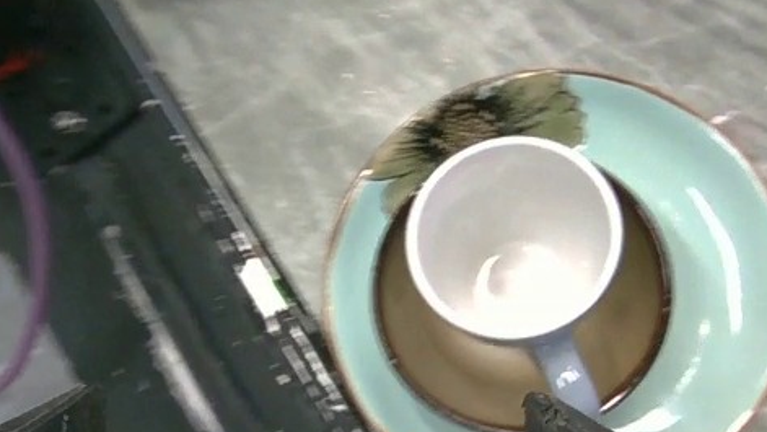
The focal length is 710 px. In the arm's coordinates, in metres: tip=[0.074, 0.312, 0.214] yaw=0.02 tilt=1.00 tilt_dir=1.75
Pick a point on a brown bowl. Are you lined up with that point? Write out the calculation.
Brown bowl: pixel (469, 375)
Where the gripper would land if it went straight down: (407, 400)
Offset right in the image ≈ 0.023 m
Offset up in the image ≈ 0.010 m
Image right, in the arm's axes = (cos(yaw), sin(yaw)) = (cos(0.02), sin(0.02)) = (1.000, 0.020)
Image up, in the arm's axes = (-sin(yaw), cos(yaw)) = (-0.020, 1.000)
Move = offset right × image right + offset up × image up = 0.023 × (1.000, 0.020) + 0.010 × (-0.020, 1.000) = (0.023, 0.010) m
Goal = tip + move = (0.074, 0.312) + (0.023, 0.010) = (0.097, 0.322) m
Length of the move = √(0.023² + 0.010²) = 0.025 m
Lined up (within 0.02 m)? 0.025 ≥ 0.02, so no
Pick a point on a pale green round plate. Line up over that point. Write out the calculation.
Pale green round plate: pixel (696, 185)
Where the gripper would land if it went straight down: (407, 400)
Offset right in the image ≈ 0.121 m
Offset up in the image ≈ 0.094 m
Image right, in the arm's axes = (cos(yaw), sin(yaw)) = (cos(0.02), sin(0.02)) = (1.000, 0.020)
Image up, in the arm's axes = (-sin(yaw), cos(yaw)) = (-0.020, 1.000)
Move = offset right × image right + offset up × image up = 0.121 × (1.000, 0.020) + 0.094 × (-0.020, 1.000) = (0.119, 0.096) m
Goal = tip + move = (0.074, 0.312) + (0.119, 0.096) = (0.193, 0.408) m
Length of the move = √(0.119² + 0.096²) = 0.153 m
Lined up before the move (within 0.02 m)? 0.153 ≥ 0.02, so no
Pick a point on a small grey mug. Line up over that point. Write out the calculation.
Small grey mug: pixel (513, 225)
Where the gripper would land if it went straight down: (407, 400)
Offset right in the image ≈ 0.041 m
Offset up in the image ≈ 0.070 m
Image right, in the arm's axes = (cos(yaw), sin(yaw)) = (cos(0.02), sin(0.02)) = (1.000, 0.020)
Image up, in the arm's axes = (-sin(yaw), cos(yaw)) = (-0.020, 1.000)
Move = offset right × image right + offset up × image up = 0.041 × (1.000, 0.020) + 0.070 × (-0.020, 1.000) = (0.040, 0.071) m
Goal = tip + move = (0.074, 0.312) + (0.040, 0.071) = (0.114, 0.383) m
Length of the move = √(0.040² + 0.071²) = 0.081 m
Lined up before the move (within 0.02 m)? 0.081 ≥ 0.02, so no
